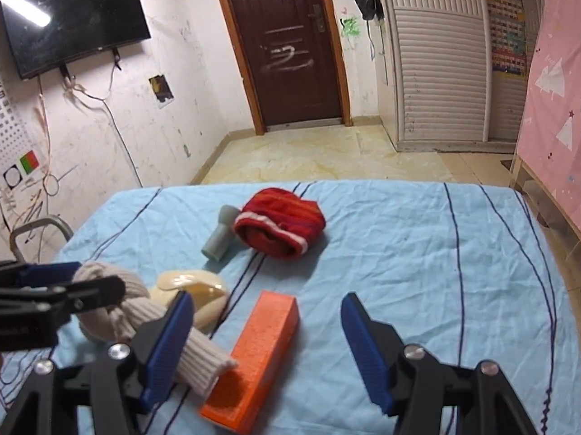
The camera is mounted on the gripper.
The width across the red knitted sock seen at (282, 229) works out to 7 cm.
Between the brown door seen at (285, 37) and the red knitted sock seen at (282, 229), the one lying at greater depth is the brown door.
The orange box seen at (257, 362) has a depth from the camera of 14 cm.
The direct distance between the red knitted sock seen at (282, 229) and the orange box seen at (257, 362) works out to 11 cm.
